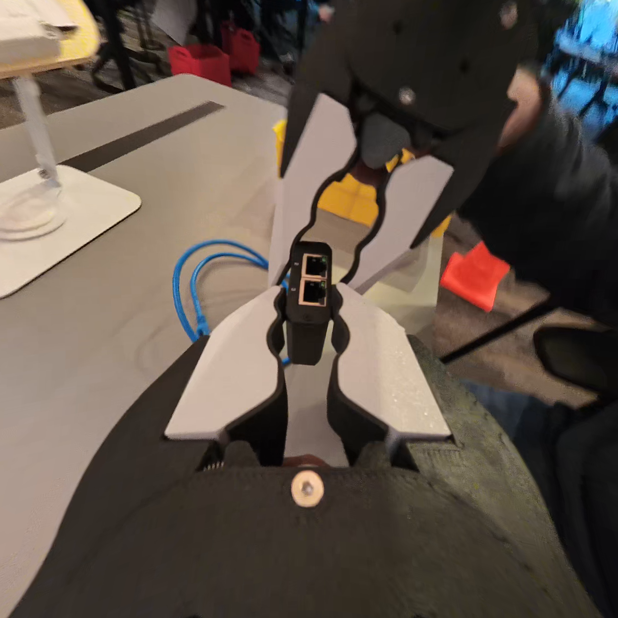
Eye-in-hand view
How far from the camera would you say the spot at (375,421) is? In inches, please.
2.5 inches
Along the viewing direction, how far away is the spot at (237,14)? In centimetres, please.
255.9 centimetres
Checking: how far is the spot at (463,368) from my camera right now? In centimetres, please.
117.6 centimetres
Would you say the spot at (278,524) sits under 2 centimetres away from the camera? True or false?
False
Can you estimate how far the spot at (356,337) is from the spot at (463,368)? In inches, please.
51.5 inches
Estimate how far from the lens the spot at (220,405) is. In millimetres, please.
69 millimetres
